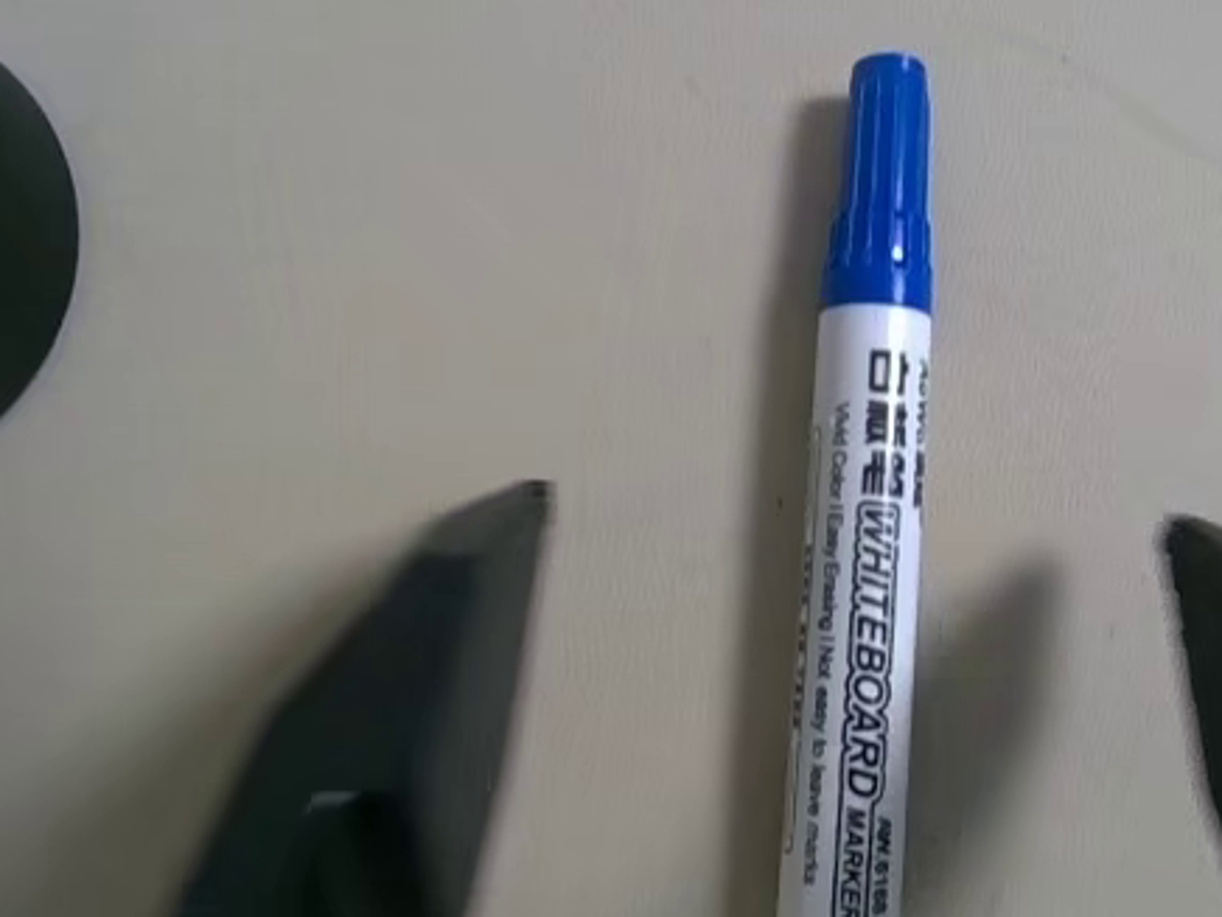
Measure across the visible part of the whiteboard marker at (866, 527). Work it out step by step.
Actual size ~ 1.4 cm
Opposite edges: (805, 524), (920, 530)
Size in pixels = sqrt((920 - 805)**2 + (530 - 524)**2) = 115 px
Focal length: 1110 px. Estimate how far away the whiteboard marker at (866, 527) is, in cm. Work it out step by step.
Depth = focal length * actual size / size in pixels = 1110 * 1.4 / 115 = 13.5 cm
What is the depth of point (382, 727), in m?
0.077
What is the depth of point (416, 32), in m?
0.143
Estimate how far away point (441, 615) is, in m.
0.089
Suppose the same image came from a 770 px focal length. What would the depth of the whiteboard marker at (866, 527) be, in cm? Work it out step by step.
Depth = focal length * actual size / size in pixels = 770 * 1.4 / 115 = 9.4 cm
